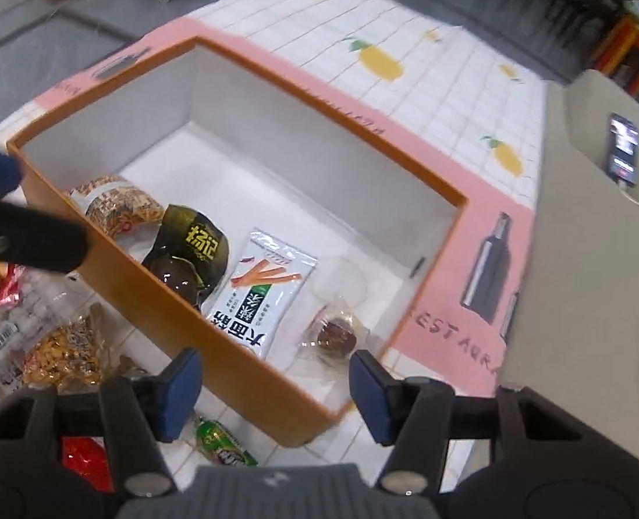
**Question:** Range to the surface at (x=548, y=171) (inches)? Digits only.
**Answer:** 24.6

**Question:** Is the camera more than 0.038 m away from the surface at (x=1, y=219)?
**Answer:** Yes

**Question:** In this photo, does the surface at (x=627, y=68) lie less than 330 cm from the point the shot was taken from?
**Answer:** Yes

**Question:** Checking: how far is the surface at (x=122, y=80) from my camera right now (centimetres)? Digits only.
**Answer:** 31.7

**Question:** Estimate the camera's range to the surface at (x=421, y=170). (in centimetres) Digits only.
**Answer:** 33.8

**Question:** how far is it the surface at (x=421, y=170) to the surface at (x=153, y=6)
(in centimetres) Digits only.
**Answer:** 143.0

